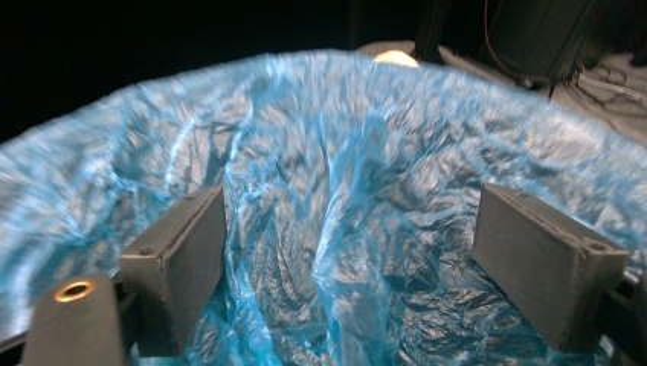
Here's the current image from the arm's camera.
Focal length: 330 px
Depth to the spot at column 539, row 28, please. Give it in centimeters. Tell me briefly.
132.5cm from the camera.

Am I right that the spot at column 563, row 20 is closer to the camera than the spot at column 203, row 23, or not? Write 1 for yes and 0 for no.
0

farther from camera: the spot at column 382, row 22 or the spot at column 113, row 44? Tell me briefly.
The spot at column 382, row 22.

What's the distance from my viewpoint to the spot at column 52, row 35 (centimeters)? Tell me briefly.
74.9cm from the camera.

